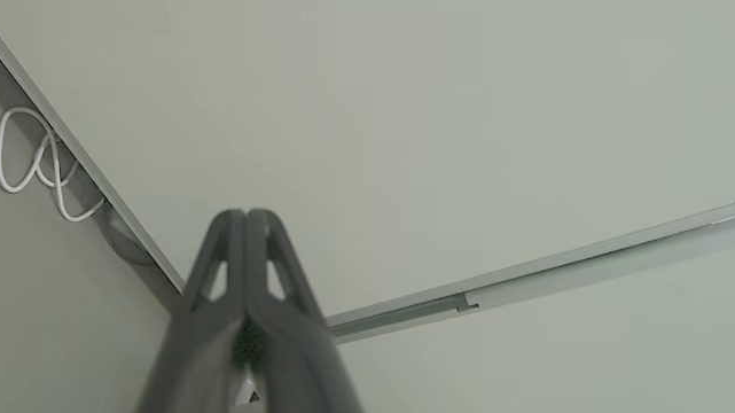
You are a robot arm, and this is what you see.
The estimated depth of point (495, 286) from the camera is 96 centimetres.
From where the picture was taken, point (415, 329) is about 100 centimetres away.
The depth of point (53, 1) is 62 centimetres.
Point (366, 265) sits 91 centimetres from the camera.
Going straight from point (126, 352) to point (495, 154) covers 62 centimetres.
